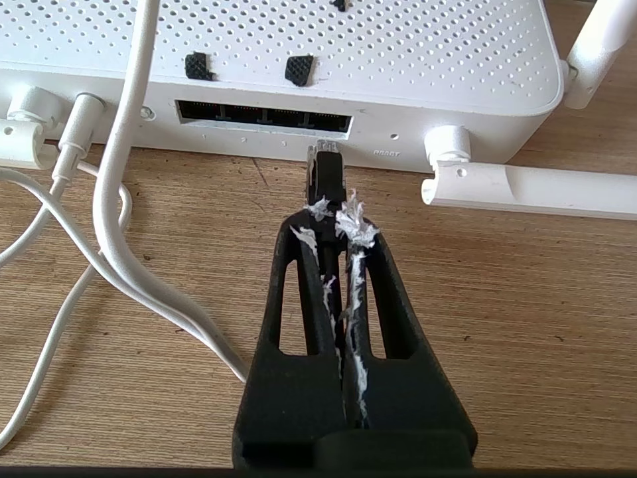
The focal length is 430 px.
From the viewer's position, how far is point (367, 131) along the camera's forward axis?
0.14 m

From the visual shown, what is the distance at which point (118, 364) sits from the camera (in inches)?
4.70

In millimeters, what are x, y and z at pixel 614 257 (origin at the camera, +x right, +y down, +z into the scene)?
(101, 6, 152)

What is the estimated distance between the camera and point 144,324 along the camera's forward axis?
125 mm

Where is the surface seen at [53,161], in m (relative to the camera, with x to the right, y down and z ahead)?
(-0.086, -0.025, 0.133)

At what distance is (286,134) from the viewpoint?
5.60 inches

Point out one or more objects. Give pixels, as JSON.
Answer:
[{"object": "ethernet cable", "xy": [324, 178]}]

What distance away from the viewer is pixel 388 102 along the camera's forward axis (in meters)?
0.13

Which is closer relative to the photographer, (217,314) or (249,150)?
(217,314)

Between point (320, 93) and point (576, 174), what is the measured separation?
8.0 cm

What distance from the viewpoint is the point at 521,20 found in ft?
0.47

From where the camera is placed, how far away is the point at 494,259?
148 millimetres

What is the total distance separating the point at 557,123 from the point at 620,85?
0.04 metres

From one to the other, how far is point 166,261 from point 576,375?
0.13 meters

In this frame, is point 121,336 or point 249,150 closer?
point 121,336

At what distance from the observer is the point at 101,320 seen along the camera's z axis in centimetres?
12.4

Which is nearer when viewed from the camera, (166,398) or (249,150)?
(166,398)
